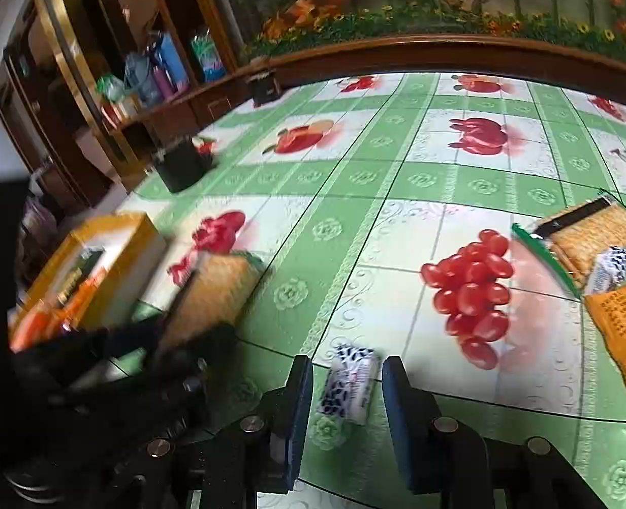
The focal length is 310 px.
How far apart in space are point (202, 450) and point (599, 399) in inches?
6.60

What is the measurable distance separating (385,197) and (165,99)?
1622 mm

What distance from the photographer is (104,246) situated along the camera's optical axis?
1.033 feet

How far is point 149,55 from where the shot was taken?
1.28 meters

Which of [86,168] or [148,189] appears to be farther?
[86,168]

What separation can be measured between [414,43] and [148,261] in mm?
1107

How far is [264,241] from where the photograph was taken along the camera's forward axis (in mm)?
238

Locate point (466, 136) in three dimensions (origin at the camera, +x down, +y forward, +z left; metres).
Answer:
(-0.122, 0.271, -0.150)

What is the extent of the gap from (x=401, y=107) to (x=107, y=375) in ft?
1.38

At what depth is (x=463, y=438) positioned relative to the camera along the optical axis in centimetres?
5.8

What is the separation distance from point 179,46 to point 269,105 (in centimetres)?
116.8

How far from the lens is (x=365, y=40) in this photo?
968mm

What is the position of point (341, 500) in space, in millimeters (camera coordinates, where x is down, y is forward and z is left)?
(105, 103, -10)

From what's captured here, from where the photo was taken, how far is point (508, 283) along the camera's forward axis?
150 millimetres

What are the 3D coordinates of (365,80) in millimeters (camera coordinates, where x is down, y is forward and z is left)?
(-301, 472, -81)

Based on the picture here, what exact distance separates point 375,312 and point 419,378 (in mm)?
45

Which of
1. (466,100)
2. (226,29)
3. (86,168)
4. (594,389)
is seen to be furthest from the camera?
(86,168)

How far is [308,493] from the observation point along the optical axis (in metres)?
0.11

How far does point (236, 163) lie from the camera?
36.6cm

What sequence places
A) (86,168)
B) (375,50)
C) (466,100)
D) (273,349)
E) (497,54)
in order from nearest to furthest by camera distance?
(273,349)
(466,100)
(497,54)
(375,50)
(86,168)

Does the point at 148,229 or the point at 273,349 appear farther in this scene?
the point at 148,229

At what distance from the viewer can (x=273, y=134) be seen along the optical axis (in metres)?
0.40

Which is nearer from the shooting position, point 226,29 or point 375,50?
point 375,50
